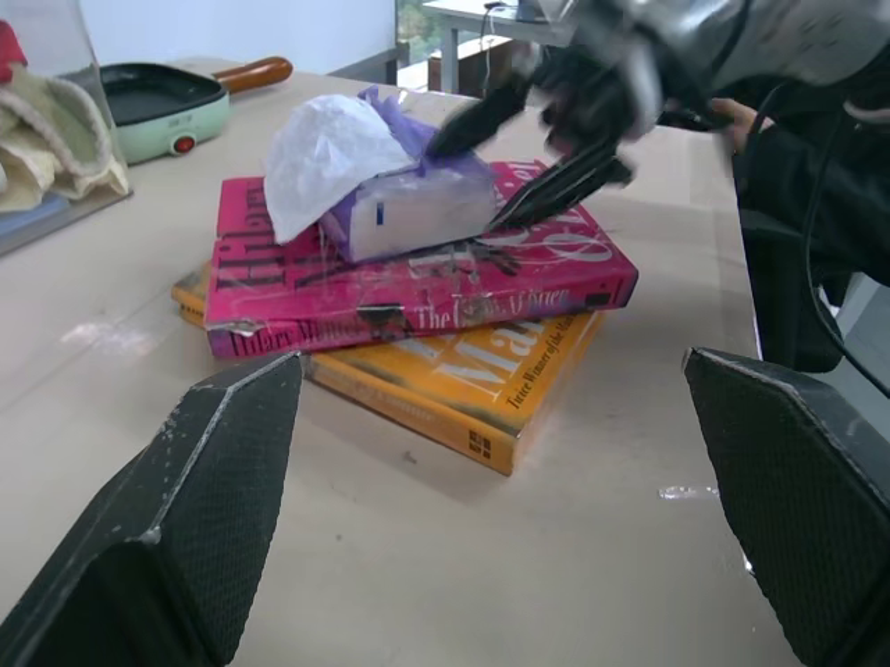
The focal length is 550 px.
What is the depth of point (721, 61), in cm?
28.5
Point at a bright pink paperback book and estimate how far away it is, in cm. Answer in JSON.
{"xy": [276, 298], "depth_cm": 27.7}
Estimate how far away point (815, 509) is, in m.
0.07
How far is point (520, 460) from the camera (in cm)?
26.8
